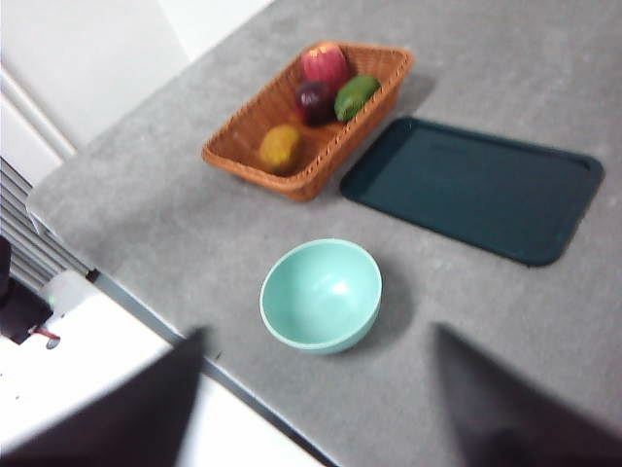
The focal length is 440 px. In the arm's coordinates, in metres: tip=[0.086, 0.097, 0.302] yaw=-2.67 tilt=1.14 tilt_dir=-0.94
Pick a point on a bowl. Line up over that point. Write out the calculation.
Bowl: at (321, 291)
Going straight down, the gripper lands: below the picture
Error right in the picture ≈ -0.083 m
Error up in the picture ≈ 0.205 m
Picture right, in the arm's axes = (cos(yaw), sin(yaw)) = (cos(-2.67), sin(-2.67)) = (-0.891, -0.454)
Picture up, in the arm's axes = (-sin(yaw), cos(yaw)) = (0.454, -0.891)
Move = error right * picture right + error up * picture up = -0.083 * (-0.891, -0.454) + 0.205 * (0.454, -0.891) = (0.167, -0.145) m
Goal = tip + move = (0.086, 0.097) + (0.167, -0.145) = (0.253, -0.048) m
Length of the move = sqrt(0.167^2 + (-0.145)^2) = 0.221 m
Lined up before moving (within 0.02 m)? 0.221 >= 0.02, so no
